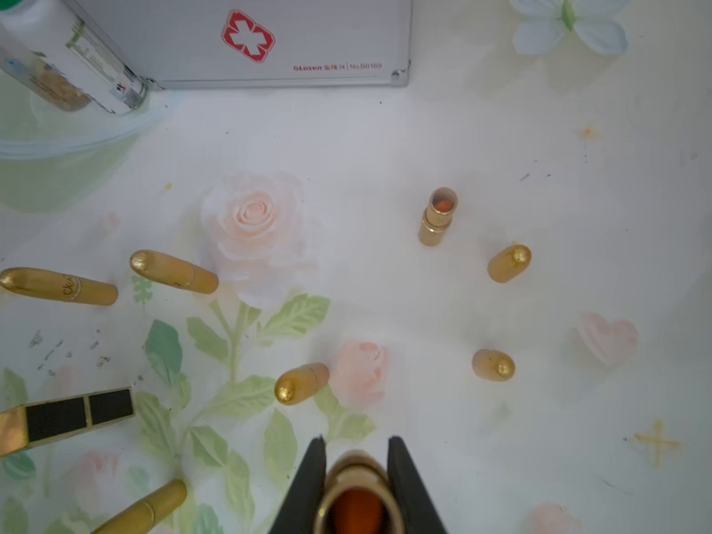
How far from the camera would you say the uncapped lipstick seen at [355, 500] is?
Approximately 62mm.
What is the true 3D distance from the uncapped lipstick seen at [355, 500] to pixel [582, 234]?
Approximately 247mm.
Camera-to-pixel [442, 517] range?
Approximately 197mm.
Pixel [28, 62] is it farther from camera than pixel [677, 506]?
Yes.
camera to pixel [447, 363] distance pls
Approximately 218mm.
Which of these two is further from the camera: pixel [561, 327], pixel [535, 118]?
Pixel [535, 118].
